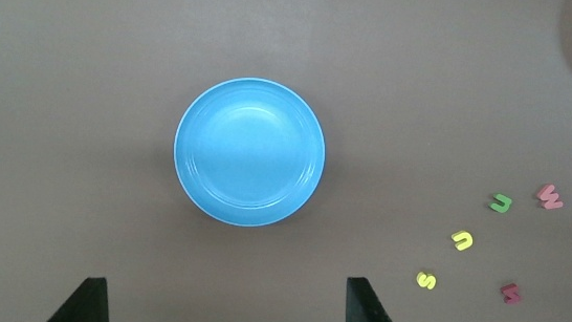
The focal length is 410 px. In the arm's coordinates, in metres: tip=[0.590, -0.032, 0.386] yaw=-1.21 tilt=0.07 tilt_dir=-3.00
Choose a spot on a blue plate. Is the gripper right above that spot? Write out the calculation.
Blue plate: pixel (248, 146)
Spot straight below the gripper: (250, 135)
Gap right in the image ≈ -0.002 m
Gap up in the image ≈ -0.015 m
Image right, in the arm's axes = (cos(yaw), sin(yaw)) = (cos(-1.21), sin(-1.21)) = (0.353, -0.936)
Image up, in the arm's axes = (-sin(yaw), cos(yaw)) = (0.936, 0.353)
Move = gap right · image right + gap up · image up = -0.002 · (0.353, -0.936) + (-0.015) · (0.936, 0.353) = (-0.015, -0.003) m
Goal = tip + move = (0.590, -0.032) + (-0.015, -0.003) = (0.575, -0.035) m
Length of the move = √((-0.015)² + (-0.003)²) = 0.015 m
Lined up (within 0.02 m)? 0.015 < 0.02, so yes
